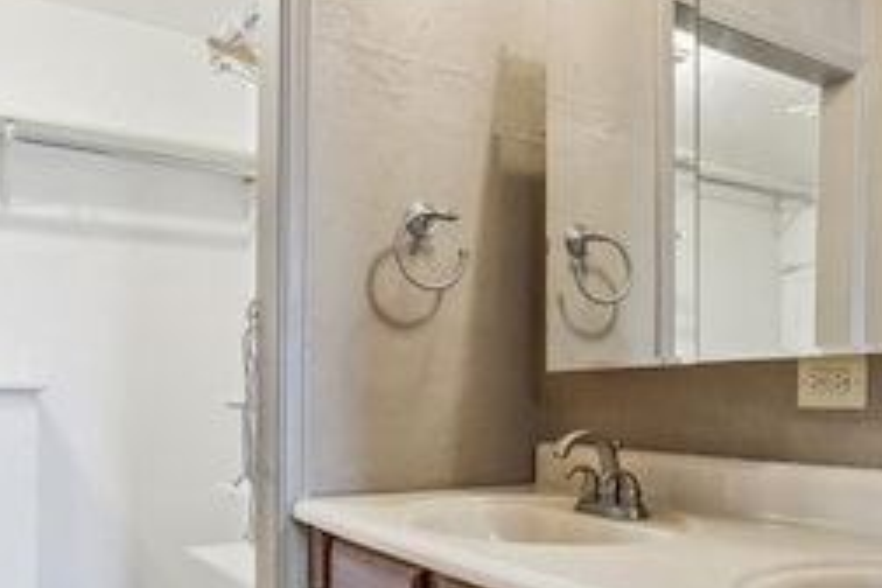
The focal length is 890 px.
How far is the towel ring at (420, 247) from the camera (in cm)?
173.0
